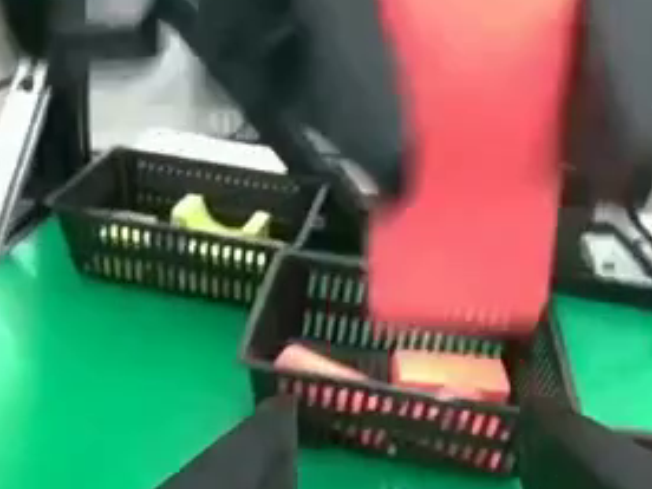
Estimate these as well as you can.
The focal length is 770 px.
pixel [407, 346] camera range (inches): 16.5
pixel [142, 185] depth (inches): 20.7
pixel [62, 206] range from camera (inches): 17.3
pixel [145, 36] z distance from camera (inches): 6.2
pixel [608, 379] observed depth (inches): 17.0
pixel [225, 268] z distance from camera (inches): 17.5
